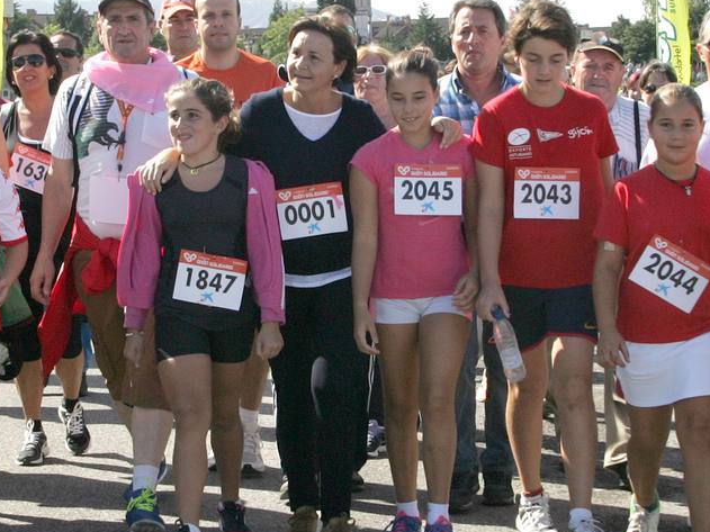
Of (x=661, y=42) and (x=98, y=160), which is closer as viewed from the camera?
(x=98, y=160)

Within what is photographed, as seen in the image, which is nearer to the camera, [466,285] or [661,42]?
[466,285]

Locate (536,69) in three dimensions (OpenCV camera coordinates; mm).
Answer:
(666, -727, 6396)

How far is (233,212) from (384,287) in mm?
623

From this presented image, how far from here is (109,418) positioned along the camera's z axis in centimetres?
965

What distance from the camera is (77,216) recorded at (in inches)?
292

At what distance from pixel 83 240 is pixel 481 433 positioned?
2.74 metres

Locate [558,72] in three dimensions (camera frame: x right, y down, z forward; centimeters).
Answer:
(75, -72, 645)

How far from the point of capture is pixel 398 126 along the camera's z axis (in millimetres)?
6373

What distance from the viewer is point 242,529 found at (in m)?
6.59

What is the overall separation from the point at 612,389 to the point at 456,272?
5.21 feet

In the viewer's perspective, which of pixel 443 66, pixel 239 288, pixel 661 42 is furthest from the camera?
pixel 661 42

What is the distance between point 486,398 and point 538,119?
1606 mm

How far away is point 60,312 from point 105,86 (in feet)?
3.25

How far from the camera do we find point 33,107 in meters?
8.35

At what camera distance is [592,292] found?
254 inches

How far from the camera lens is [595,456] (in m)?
6.55

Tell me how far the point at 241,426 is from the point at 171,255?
2.41 feet

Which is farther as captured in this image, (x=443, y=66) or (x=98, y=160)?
(x=443, y=66)

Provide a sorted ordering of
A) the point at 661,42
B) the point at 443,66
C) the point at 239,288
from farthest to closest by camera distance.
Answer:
the point at 661,42 > the point at 443,66 > the point at 239,288

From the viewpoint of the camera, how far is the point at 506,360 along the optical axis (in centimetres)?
631

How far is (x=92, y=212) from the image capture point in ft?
23.7

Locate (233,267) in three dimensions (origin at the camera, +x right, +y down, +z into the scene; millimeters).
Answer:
(-442, 4, 6211)
